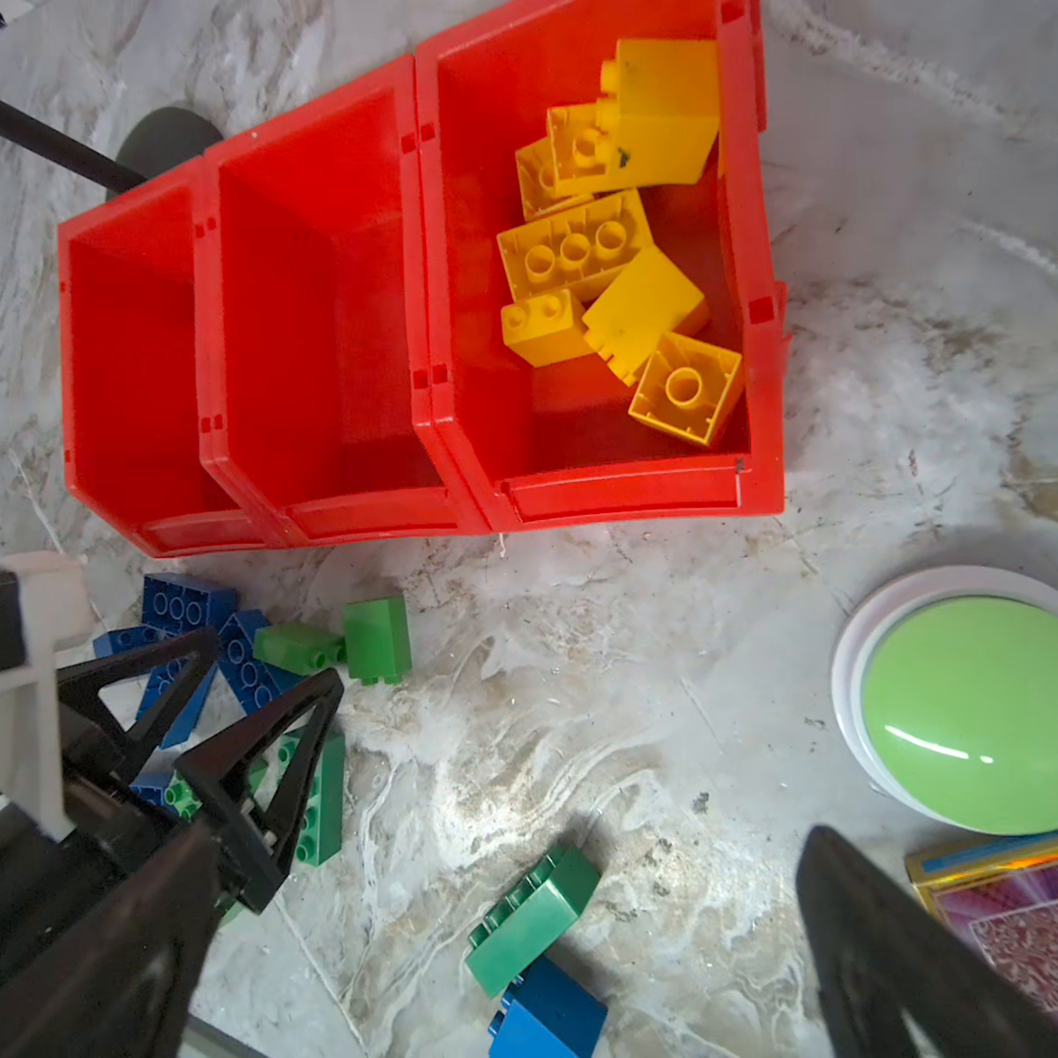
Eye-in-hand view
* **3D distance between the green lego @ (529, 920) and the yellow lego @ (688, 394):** 0.22 metres
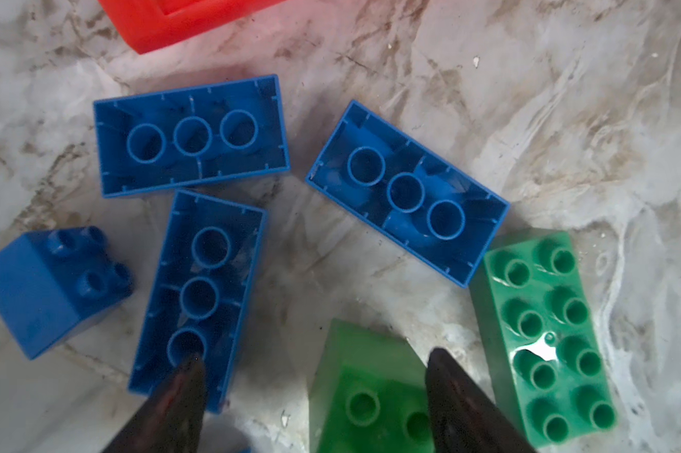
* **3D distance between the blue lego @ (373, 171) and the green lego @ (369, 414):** 0.07 metres
